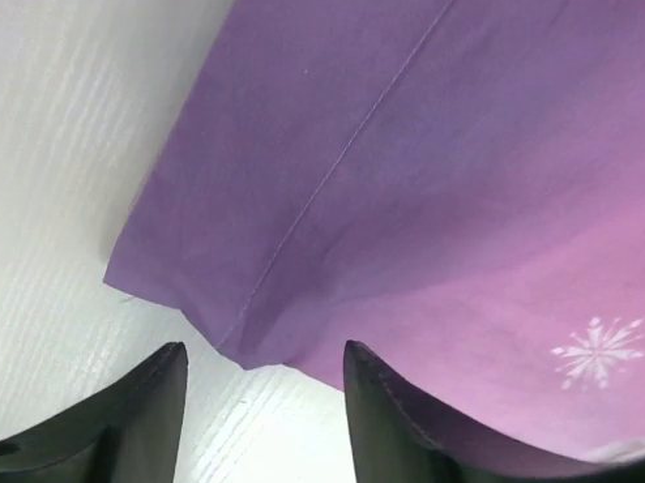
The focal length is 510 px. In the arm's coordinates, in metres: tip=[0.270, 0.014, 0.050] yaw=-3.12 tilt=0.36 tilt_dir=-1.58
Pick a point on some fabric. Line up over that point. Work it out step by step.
Fabric: at (414, 165)
Spot straight below the gripper: (263, 303)
Gap right in the image ≈ 0.046 m
Gap up in the image ≈ 0.047 m
Image right, in the arm's axes = (cos(yaw), sin(yaw)) = (cos(-3.12), sin(-3.12)) = (-1.000, -0.022)
Image up, in the arm's axes = (-sin(yaw), cos(yaw)) = (0.022, -1.000)
Move = gap right × image right + gap up × image up = 0.046 × (-1.000, -0.022) + 0.047 × (0.022, -1.000) = (-0.045, -0.048) m
Target = tip + move = (0.270, 0.014) + (-0.045, -0.048) = (0.225, -0.034) m
Distance to move = √((-0.045)² + (-0.048)²) = 0.066 m
Lined up before the move (within 0.02 m)? 0.066 ≥ 0.02, so no
